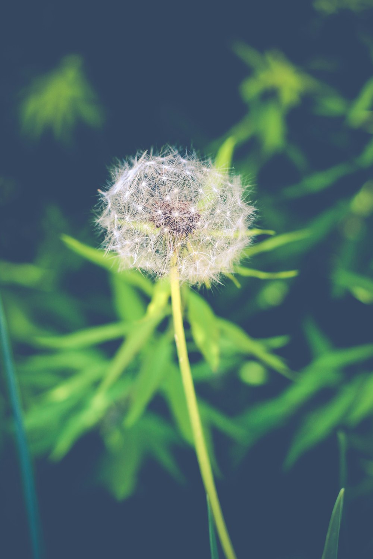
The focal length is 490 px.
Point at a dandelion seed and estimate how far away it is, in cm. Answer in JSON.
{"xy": [175, 215], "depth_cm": 13.0}
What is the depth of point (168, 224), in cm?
13.1
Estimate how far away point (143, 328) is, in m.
0.186
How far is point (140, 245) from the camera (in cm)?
13.9
